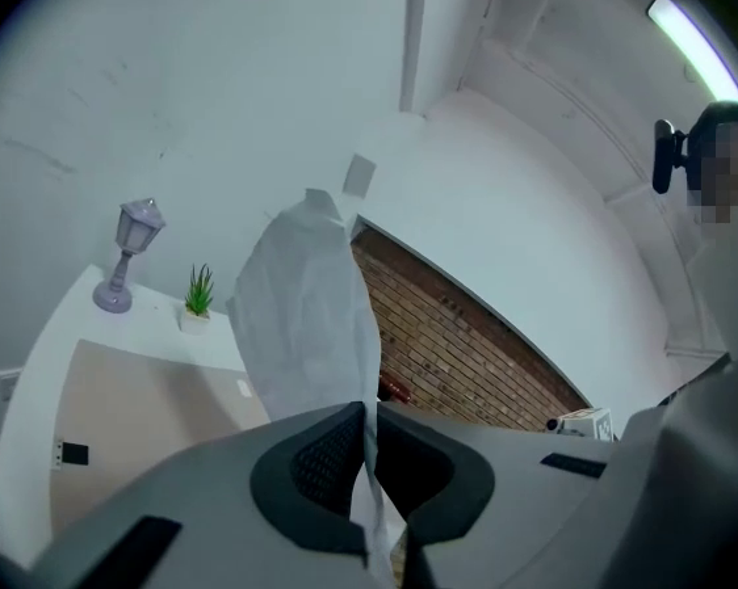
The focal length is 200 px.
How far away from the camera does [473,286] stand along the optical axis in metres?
1.075

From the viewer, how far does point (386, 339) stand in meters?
1.201

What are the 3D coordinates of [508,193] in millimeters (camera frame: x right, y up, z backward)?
(887, 651, -1055)

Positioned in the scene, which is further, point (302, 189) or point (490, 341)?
point (490, 341)

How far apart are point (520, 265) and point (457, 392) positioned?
2.939ft

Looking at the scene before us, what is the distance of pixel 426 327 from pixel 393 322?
209 millimetres

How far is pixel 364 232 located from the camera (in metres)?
1.254

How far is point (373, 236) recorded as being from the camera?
1251 millimetres

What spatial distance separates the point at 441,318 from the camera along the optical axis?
120.2cm

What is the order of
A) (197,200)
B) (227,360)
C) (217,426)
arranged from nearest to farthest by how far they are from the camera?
(217,426)
(227,360)
(197,200)

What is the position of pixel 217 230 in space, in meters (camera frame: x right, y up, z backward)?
(-0.480, 0.214, -0.524)

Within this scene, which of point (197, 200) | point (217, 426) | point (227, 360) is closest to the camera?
point (217, 426)

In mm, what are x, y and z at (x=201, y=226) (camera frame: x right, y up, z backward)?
(-489, 210, -462)

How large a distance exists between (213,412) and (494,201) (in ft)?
4.918

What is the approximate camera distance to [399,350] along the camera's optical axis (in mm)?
1193

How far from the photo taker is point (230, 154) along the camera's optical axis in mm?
409

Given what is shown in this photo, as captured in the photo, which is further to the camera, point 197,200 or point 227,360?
point 197,200

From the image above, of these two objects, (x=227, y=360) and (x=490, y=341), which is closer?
(x=227, y=360)

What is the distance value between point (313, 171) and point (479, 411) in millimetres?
1708

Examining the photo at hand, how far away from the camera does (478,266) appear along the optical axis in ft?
3.505

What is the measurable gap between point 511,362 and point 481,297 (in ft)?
1.853

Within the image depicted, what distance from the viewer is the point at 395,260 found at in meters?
1.236

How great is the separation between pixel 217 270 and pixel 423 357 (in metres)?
1.170
